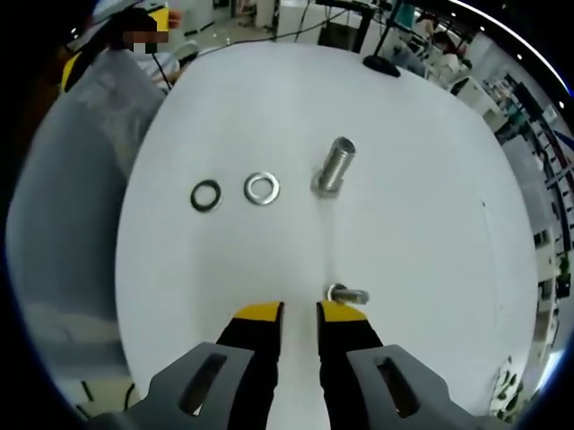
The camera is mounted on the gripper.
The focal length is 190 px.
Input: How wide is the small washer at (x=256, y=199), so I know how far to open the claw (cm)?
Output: Probably around 3.5 cm.
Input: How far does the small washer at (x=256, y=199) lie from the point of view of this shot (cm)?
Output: Roughly 18.0 cm.
